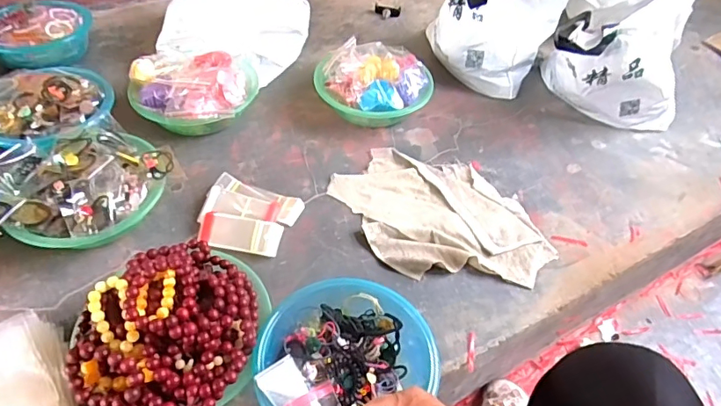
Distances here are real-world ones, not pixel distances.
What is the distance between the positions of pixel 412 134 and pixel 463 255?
1.061 ft

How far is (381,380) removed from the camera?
65.4 centimetres

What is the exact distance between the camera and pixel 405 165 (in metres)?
0.958

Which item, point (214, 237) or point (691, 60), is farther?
point (691, 60)

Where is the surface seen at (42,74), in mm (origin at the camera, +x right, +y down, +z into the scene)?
(-583, -236, 910)

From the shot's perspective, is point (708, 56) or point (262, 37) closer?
point (262, 37)

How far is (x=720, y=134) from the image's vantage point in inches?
43.81

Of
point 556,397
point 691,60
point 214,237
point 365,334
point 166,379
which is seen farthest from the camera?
point 691,60

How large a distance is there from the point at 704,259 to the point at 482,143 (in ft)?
1.924

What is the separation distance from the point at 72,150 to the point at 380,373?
582mm

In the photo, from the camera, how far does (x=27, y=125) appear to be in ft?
2.741

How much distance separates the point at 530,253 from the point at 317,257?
358mm

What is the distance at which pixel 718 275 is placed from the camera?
3.562 feet

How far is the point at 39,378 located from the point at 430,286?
542mm

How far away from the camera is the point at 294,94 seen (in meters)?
1.082

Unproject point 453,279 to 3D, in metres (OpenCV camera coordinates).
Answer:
(0.149, 0.122, 0.799)

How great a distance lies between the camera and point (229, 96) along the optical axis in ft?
3.053

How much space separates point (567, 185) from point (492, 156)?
15.2 centimetres

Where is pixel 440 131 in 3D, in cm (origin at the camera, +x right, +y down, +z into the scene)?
(16.9, -15.1, 104.5)

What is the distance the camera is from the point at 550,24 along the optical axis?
3.933ft

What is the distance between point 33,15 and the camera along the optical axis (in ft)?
3.550

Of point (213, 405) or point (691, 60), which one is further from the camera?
point (691, 60)

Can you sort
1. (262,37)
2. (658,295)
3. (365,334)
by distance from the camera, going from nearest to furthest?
(365,334)
(658,295)
(262,37)
